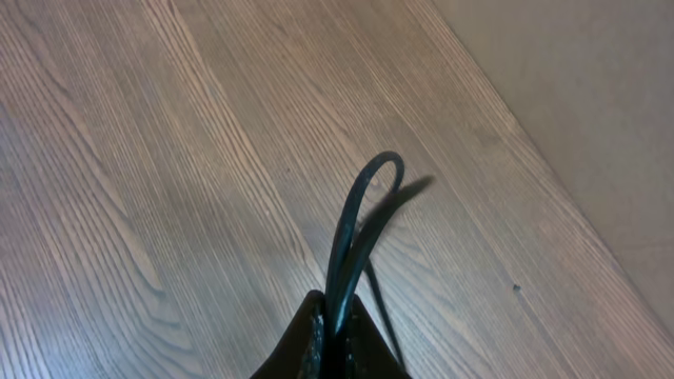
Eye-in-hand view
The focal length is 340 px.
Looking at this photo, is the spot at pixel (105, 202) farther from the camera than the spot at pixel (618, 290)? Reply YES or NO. NO
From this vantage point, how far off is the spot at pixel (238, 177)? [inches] The depth is 16.5 in.
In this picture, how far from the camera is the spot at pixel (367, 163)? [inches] I'd say 18.0 in.
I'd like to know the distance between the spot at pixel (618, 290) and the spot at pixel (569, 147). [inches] About 8.4 in.
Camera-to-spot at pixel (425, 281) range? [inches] It's about 16.8 in away.
